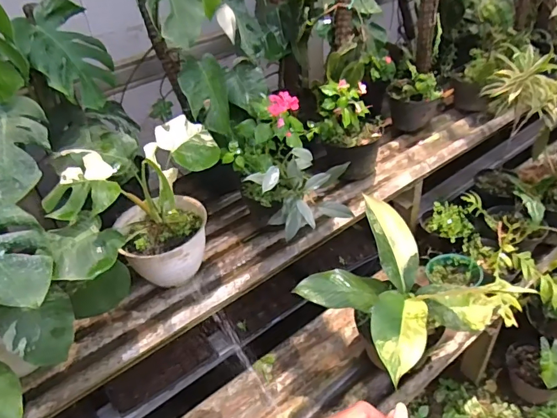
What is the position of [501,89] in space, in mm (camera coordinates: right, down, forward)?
(689, -368, 1348)

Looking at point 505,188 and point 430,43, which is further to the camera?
point 505,188

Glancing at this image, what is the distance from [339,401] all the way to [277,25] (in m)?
1.027

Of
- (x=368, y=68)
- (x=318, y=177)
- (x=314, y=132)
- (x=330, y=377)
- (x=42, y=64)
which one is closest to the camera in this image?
(x=42, y=64)

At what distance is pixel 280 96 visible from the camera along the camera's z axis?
101.0cm

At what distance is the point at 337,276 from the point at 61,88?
723 millimetres

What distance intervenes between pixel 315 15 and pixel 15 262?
0.943 meters

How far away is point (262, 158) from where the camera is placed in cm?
106.7

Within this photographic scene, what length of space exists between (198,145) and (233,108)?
26.9cm

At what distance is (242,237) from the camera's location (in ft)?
3.859

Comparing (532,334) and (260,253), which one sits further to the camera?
(532,334)

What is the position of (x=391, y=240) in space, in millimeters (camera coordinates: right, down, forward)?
(258, 71, 1003)

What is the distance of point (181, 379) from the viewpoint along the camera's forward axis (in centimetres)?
118.5

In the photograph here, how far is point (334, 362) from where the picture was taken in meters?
1.207

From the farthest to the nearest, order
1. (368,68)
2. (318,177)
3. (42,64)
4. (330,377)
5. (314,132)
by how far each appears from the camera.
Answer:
(368,68)
(314,132)
(330,377)
(318,177)
(42,64)

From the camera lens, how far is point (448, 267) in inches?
51.40

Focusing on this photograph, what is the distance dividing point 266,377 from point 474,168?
112.0cm

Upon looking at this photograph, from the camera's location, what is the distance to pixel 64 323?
32.27 inches

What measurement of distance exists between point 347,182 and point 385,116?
0.424 metres

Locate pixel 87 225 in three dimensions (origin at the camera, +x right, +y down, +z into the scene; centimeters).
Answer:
(-35.0, 3.0, 82.1)

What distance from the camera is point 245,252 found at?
1.145 meters

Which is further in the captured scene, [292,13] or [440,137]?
[440,137]

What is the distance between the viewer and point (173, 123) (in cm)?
90.1
